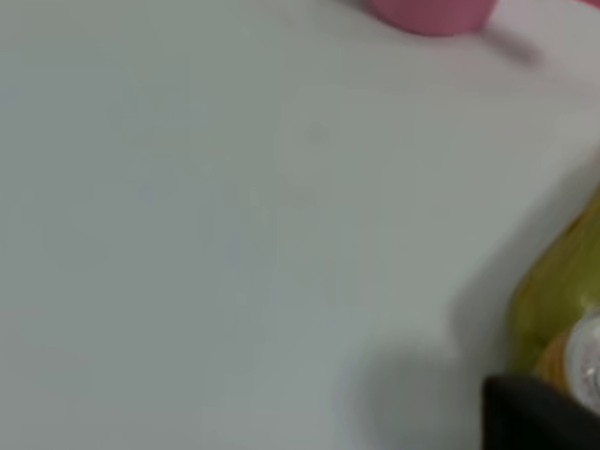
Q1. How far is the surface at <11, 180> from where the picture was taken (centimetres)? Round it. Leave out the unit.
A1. 48

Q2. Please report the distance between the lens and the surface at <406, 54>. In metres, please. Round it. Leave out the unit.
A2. 0.58

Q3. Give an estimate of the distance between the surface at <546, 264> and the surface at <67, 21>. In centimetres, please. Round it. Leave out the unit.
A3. 30

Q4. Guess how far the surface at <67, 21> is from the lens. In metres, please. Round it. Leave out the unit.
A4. 0.56

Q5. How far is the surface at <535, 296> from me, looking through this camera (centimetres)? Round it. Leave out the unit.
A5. 45

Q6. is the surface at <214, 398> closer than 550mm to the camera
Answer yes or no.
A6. yes

